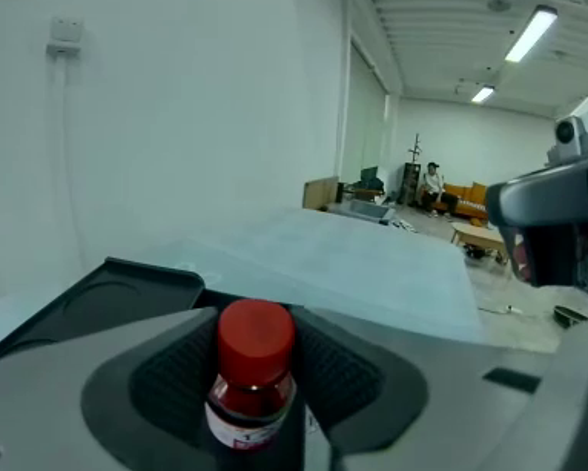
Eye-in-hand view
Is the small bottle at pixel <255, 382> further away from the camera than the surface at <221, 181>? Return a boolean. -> false
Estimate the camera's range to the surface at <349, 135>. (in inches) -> About 106.2 in.
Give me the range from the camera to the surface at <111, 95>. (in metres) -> The depth is 0.417 m.
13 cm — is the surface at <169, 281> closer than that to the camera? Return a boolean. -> false
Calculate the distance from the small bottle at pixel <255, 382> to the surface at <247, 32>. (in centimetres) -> roughly 112.4 cm
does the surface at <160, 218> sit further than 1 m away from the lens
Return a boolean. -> false
